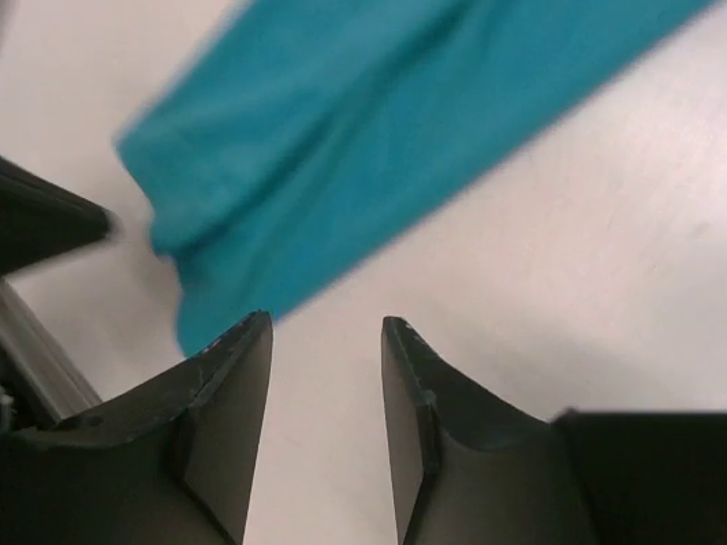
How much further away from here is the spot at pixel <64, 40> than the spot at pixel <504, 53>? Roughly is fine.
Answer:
roughly 0.22 m
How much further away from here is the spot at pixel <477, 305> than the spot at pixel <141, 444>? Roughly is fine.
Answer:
roughly 0.21 m
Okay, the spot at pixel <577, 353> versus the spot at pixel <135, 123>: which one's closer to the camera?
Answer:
the spot at pixel <577, 353>
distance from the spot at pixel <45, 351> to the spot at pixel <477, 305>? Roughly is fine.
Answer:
roughly 0.39 m
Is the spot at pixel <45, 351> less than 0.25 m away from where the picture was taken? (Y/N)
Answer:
N
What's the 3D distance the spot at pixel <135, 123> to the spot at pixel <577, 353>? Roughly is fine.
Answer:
roughly 0.36 m
